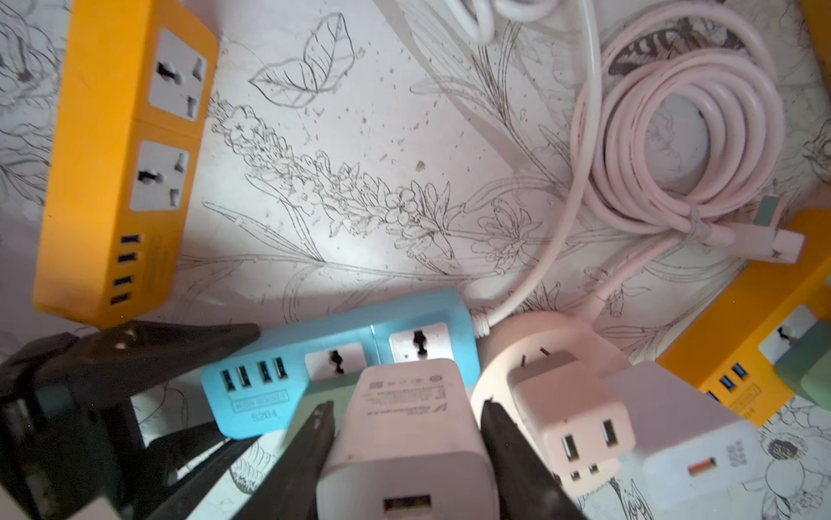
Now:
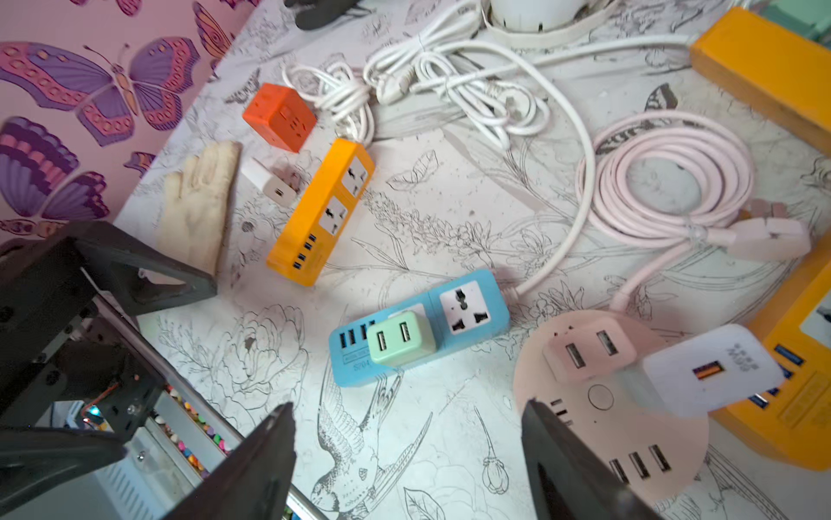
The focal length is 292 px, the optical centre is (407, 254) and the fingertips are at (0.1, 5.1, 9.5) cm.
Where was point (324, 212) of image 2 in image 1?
[136, 181]
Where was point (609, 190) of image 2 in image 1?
[621, 153]
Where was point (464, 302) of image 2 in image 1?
[424, 348]
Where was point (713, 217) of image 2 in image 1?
[721, 211]
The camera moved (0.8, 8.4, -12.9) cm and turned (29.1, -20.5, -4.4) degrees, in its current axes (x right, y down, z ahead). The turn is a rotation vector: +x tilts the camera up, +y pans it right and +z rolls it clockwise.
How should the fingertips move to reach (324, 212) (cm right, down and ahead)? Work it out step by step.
Same point in image 1: (136, 181)
Lens distortion: small
Without the rotation = (136, 181) rotated by (-29.1, 20.5, 4.4) degrees = (288, 320)
Disparity in y = 320 - 212 = 108 px
Pixels from centre = 320 - 254 = 66 px
Depth = (focal length · move down - pixels from centre · move ahead) / disparity = (292 · 8.4 - 66 · (-12.9)) / 108 = (2452.8 - (-851.4)) / 108 = 3304.2 / 108 = 30.6 cm
Right of the camera ≈ -8.7 cm
Down from the camera ≈ -4.1 cm
From the fingertips = (right, down, depth) - fingertips = (-8.7, -4.1, 30.6) - (0.1, 5.1, 9.5) = (-8.8, -9.2, 21.1) cm
Between the fingers? no
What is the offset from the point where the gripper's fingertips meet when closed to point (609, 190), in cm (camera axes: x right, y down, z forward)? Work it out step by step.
Same point in image 1: (621, 153)
Lens distortion: small
Without the rotation = (621, 153) rotated by (-29.1, 20.5, 4.4) degrees = (839, 326)
Disparity in x = 839 - 609 = 230 px
Pixels from centre = 839 - 407 = 432 px
Depth = (focal length · move right - pixels from centre · move ahead) / disparity = (292 · 0.8 - 432 · (-12.9)) / 230 = (233.6 - (-5572.8)) / 230 = 5806.4 / 230 = 25.2 cm
Right of the camera ≈ 17.5 cm
Down from the camera ≈ -5.1 cm
From the fingertips = (right, down, depth) - fingertips = (17.5, -5.1, 25.2) - (0.1, 5.1, 9.5) = (17.4, -10.2, 15.7) cm
Between the fingers? no
